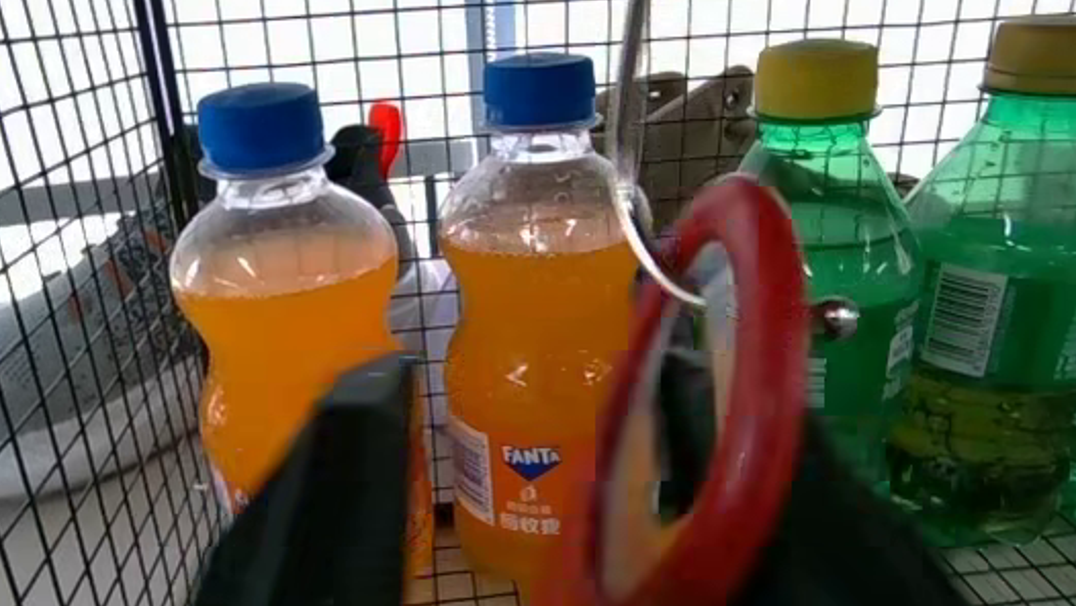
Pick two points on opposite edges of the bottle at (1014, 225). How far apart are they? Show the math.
Physical size ≈ 15.8 cm
Edge pixels: (990, 537), (1031, 16)
Size in the image = √((1031 − 990)² + (537 − 16)²) = 523 px
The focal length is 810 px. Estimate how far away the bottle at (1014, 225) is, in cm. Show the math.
Depth = focal length × physical size / size in the image = 810 × 15.8 / 523 = 24.5 cm
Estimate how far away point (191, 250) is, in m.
0.20
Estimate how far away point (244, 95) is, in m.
0.19
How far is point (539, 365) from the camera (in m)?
0.22
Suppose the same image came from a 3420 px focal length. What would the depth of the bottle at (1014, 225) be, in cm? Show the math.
Depth = focal length × physical size / size in the image = 3420 × 15.8 / 523 = 103.3 cm
